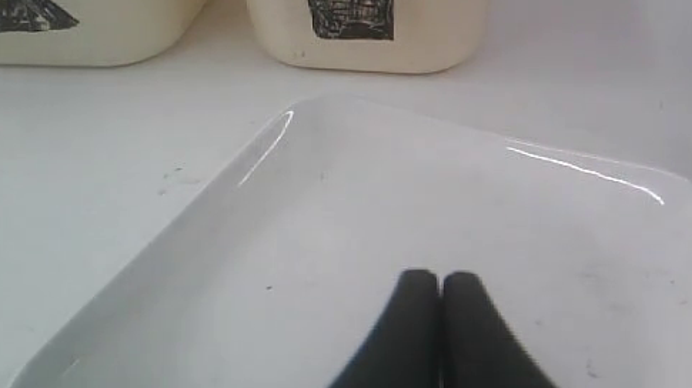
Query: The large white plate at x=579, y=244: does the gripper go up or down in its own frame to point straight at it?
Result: down
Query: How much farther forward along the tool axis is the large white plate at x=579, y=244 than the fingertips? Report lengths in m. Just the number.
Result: 0.201
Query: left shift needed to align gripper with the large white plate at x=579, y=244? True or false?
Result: false
